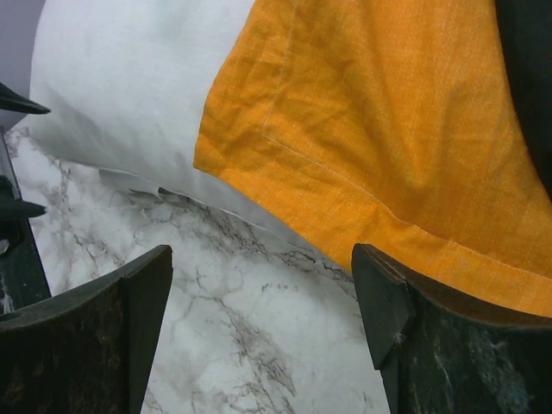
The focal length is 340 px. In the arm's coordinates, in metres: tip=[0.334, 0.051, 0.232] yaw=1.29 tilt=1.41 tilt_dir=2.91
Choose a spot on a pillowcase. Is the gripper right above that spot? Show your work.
Pillowcase: pixel (371, 112)
Where the gripper would land: (340, 332)
Offset right in the image ≈ 0.057 m
Offset up in the image ≈ 0.073 m
Image right, in the arm's axes = (cos(yaw), sin(yaw)) = (cos(1.29), sin(1.29)) = (0.277, 0.961)
Image up, in the arm's axes = (-sin(yaw), cos(yaw)) = (-0.961, 0.277)
Move = offset right × image right + offset up × image up = 0.057 × (0.277, 0.961) + 0.073 × (-0.961, 0.277) = (-0.054, 0.075) m
Target = tip + move = (0.334, 0.051) + (-0.054, 0.075) = (0.280, 0.126) m
Distance to move = √((-0.054)² + 0.075²) = 0.092 m
Lined up (within 0.02 m)? 0.092 ≥ 0.02, so no
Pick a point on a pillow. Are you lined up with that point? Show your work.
Pillow: pixel (130, 78)
Where the gripper would land: (340, 332)
Offset right in the image ≈ -0.116 m
Offset up in the image ≈ 0.169 m
Image right, in the arm's axes = (cos(yaw), sin(yaw)) = (cos(1.29), sin(1.29)) = (0.277, 0.961)
Image up, in the arm's axes = (-sin(yaw), cos(yaw)) = (-0.961, 0.277)
Move = offset right × image right + offset up × image up = -0.116 × (0.277, 0.961) + 0.169 × (-0.961, 0.277) = (-0.195, -0.065) m
Target = tip + move = (0.334, 0.051) + (-0.195, -0.065) = (0.139, -0.014) m
Distance to move = √((-0.195)² + (-0.065)²) = 0.206 m
Lined up (within 0.02 m)? 0.206 ≥ 0.02, so no
